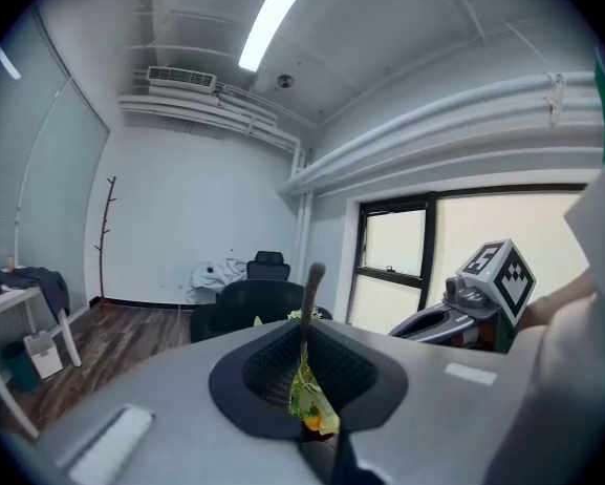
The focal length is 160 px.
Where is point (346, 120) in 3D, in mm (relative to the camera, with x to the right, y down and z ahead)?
(619, -1726, 1869)

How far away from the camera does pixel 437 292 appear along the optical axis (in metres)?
1.219

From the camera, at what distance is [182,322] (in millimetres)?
1555

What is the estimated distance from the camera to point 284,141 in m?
2.221

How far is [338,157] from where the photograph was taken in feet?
4.570

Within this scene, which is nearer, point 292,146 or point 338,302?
point 338,302

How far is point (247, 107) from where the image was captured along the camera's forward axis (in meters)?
1.766

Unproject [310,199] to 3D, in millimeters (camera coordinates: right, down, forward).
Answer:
(129, -655, 2383)

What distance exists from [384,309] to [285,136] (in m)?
2.698

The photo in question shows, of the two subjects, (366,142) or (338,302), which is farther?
(338,302)

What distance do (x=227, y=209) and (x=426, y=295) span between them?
8.693 ft

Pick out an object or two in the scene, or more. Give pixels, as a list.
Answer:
- thin stem (309, 295)

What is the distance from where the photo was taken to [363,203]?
6.648 ft

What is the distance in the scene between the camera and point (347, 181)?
6.413 ft

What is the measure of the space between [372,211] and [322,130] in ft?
5.414

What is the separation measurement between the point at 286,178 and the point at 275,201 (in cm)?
47.0

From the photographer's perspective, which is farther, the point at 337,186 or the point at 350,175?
the point at 337,186

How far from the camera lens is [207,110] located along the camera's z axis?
1520 millimetres
